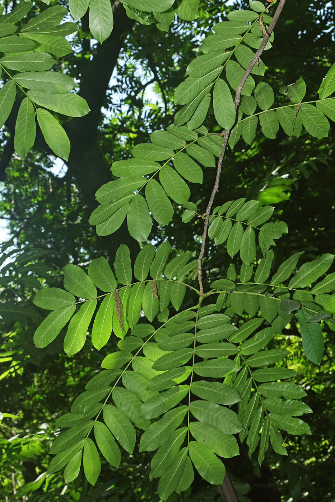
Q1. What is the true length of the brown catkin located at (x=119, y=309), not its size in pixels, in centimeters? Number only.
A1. 7.4

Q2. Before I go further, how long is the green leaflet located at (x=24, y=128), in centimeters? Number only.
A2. 9.0

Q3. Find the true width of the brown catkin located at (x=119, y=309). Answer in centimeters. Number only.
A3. 0.9

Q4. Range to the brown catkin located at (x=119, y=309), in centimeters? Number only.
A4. 77.3

